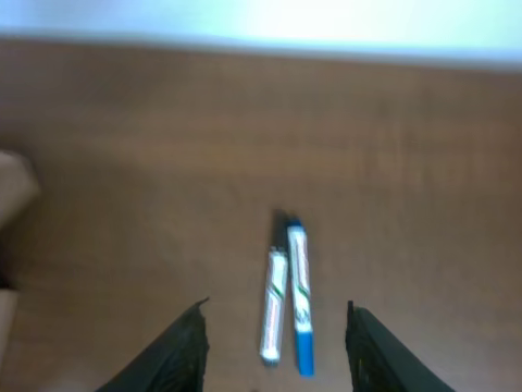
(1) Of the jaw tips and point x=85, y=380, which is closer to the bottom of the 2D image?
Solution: point x=85, y=380
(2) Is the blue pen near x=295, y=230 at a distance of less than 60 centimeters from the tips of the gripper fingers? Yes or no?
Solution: yes
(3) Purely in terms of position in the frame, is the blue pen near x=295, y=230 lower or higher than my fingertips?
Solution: higher
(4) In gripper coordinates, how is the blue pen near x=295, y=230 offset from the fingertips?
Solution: right: 1.5 centimeters, down: 10.2 centimeters, forward: 22.4 centimeters
